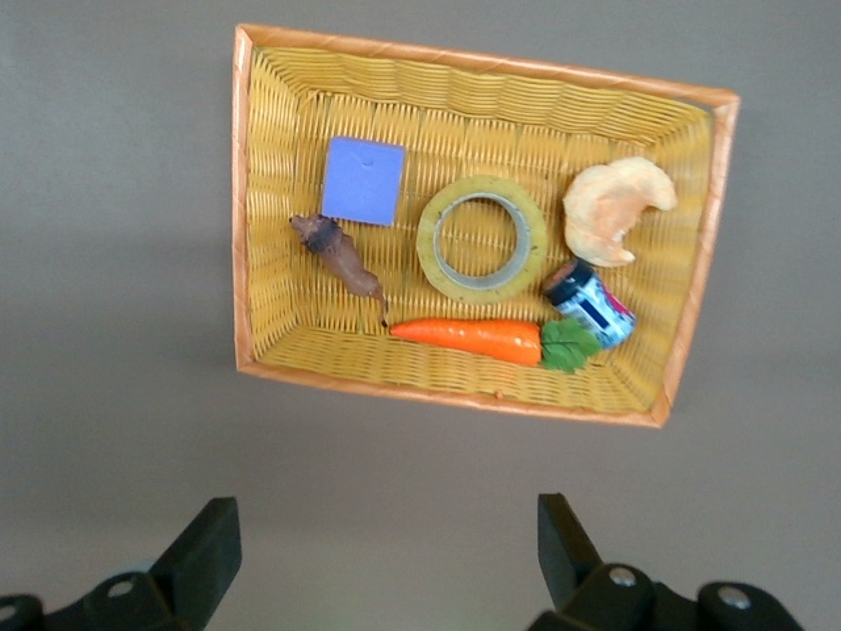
Question: With a tolerance of 4 cm, is the gripper pointed at the tape located at (501, 285)?
Answer: no

Question: need to line the fingers up with the pale croissant toy located at (609, 196), which way, left or right?
Answer: right

Question: What is the depth value of the tape located at (501, 285)? Answer in cm.
Answer: ~43.8 cm

Question: Find the gripper-frame vertical offset from the pointing axis to the carrot located at (509, 341). Answer in cm.
Answer: up: 0.3 cm

Question: How far away from the fingertips is the yellow tray located at (532, 124)? Answer in cm.
Answer: ~37.9 cm

Question: My fingers vs the carrot located at (509, 341): how far apart, left to right? Answer in cm.
Answer: right: 9.2 cm

